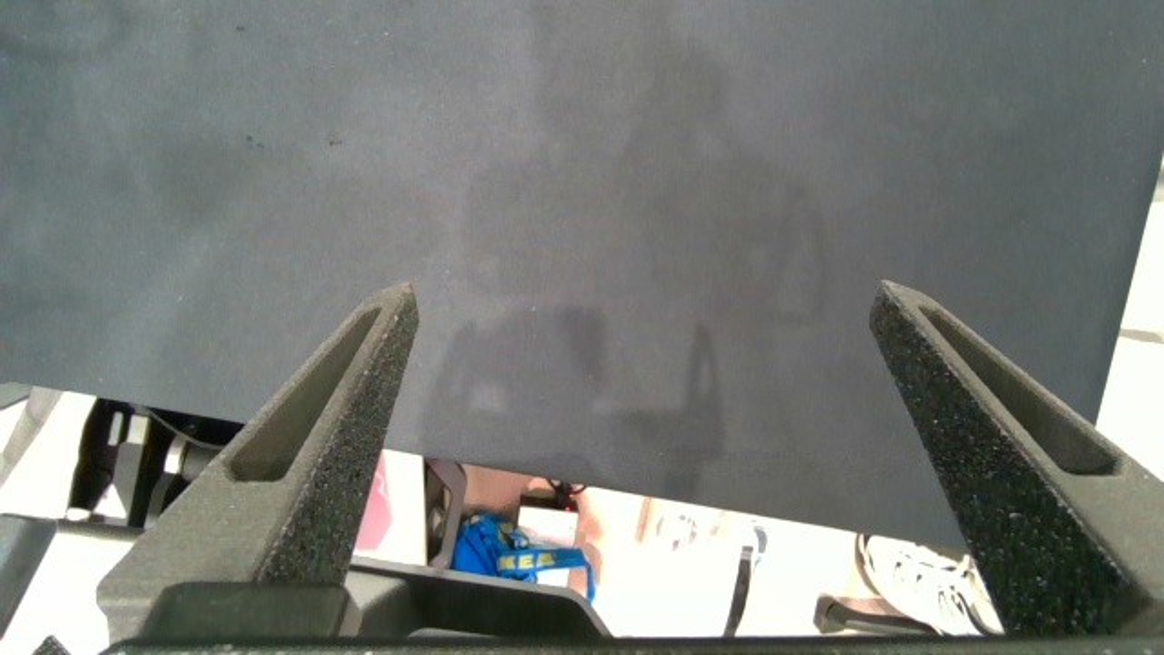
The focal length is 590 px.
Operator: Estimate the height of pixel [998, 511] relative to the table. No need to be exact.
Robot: Its height is 18 cm.
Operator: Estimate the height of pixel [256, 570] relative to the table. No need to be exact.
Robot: It's 19 cm up.
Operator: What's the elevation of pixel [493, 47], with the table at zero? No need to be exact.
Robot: It's 0 cm up.
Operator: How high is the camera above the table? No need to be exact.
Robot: The camera is at 26 cm.
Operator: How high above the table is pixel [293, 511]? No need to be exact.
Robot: It's 19 cm up.
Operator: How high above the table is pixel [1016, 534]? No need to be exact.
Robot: Its height is 19 cm.
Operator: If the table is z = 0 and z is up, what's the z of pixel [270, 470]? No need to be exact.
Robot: It's 18 cm up.
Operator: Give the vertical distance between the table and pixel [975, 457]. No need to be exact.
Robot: Its height is 18 cm.
